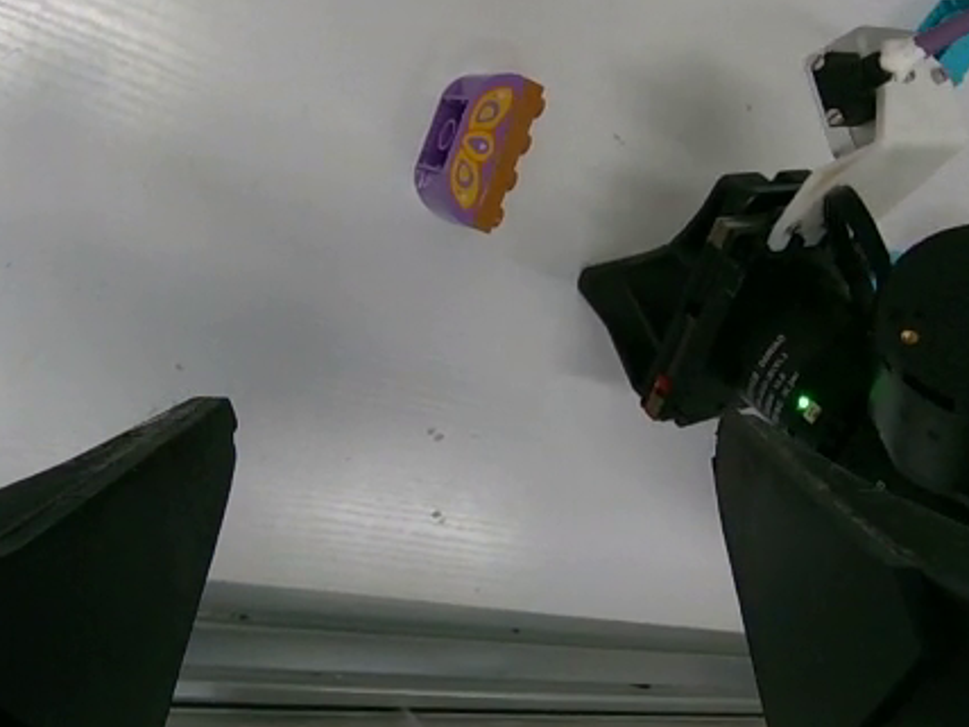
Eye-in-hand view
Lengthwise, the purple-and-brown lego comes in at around 61 millimeters.
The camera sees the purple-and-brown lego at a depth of 350 millimeters.
